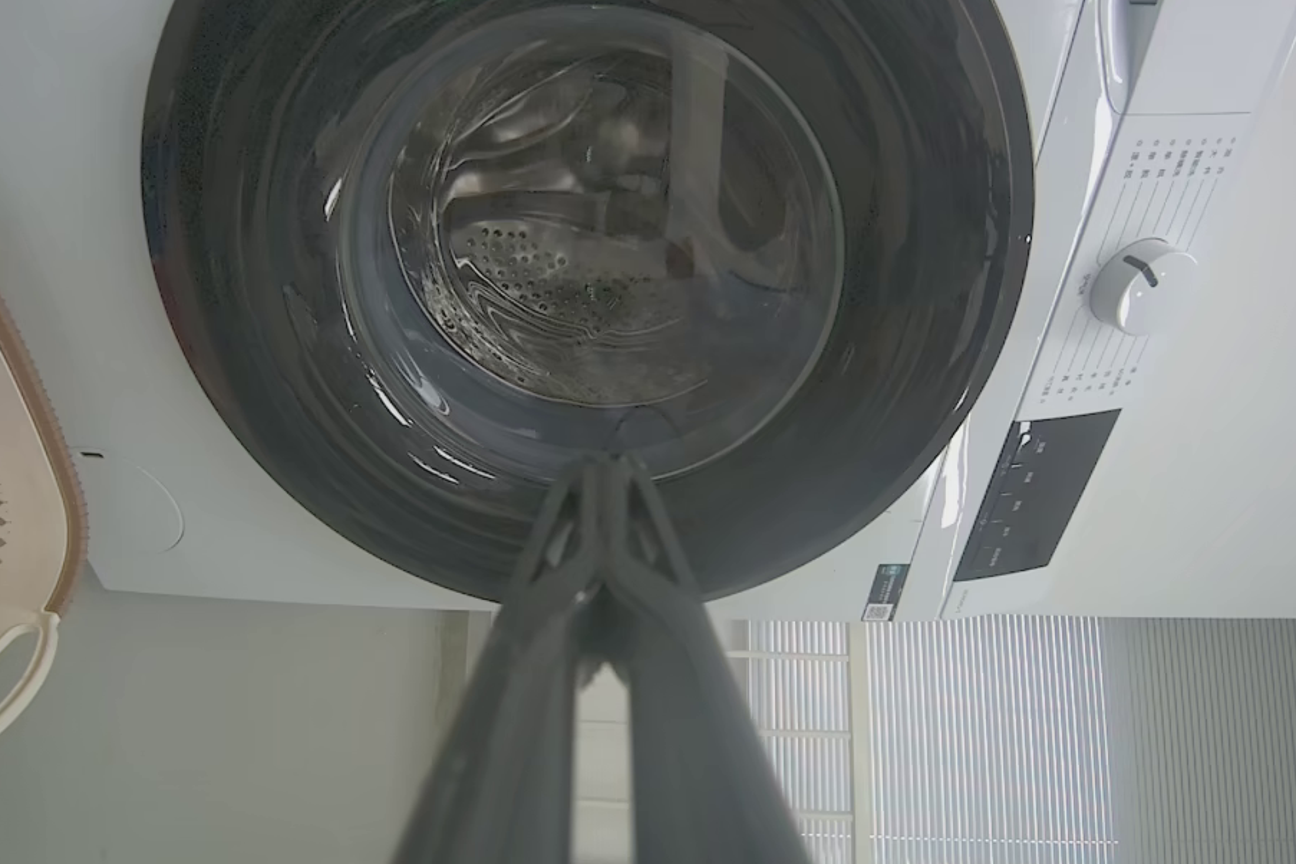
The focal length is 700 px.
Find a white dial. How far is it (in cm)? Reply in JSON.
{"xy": [1135, 299], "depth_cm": 42.4}
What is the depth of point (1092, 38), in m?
0.355
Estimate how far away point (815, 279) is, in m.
0.434
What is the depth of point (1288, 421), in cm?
50.9
